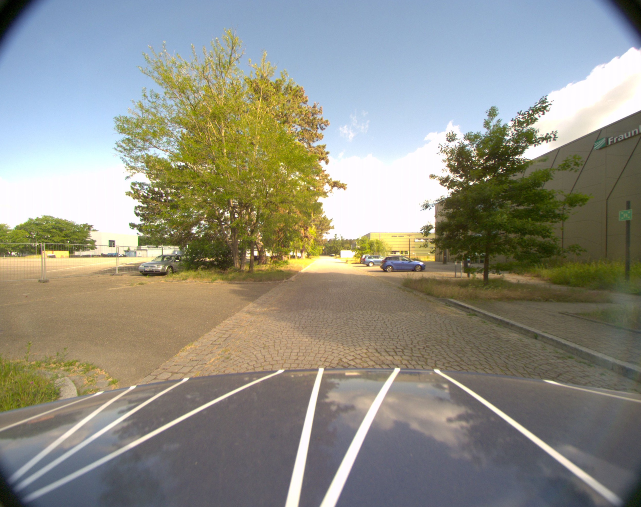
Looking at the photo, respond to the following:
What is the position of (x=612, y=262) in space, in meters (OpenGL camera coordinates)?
(16.53, -0.37, -12.80)

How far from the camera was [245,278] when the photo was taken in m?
12.5

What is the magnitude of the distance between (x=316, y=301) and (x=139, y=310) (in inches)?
209

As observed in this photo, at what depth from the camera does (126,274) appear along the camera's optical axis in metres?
16.9

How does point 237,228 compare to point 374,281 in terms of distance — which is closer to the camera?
point 237,228

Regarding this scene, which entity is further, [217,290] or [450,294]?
[217,290]

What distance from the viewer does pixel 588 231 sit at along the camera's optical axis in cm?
1619

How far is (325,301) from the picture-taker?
7.80 metres

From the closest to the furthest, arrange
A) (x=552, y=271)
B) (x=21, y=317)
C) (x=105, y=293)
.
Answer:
(x=21, y=317) → (x=105, y=293) → (x=552, y=271)

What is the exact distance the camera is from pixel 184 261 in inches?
596

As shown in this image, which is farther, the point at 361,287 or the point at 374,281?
the point at 374,281

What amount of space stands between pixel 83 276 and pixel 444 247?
2193 centimetres

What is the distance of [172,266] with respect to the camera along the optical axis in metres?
15.5

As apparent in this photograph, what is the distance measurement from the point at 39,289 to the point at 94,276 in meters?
6.33

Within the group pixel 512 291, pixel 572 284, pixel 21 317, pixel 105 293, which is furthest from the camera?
pixel 572 284

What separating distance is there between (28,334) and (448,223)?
1228cm

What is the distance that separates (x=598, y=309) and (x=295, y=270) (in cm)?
1679

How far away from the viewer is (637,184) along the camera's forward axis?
13684mm

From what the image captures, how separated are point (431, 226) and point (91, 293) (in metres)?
14.7

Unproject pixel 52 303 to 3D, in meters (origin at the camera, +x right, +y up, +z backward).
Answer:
(-9.02, -1.57, -7.54)

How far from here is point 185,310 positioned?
661 cm

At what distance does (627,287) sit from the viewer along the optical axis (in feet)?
28.8

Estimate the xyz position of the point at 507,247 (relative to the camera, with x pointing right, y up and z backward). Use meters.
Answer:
(7.51, 0.34, -9.09)
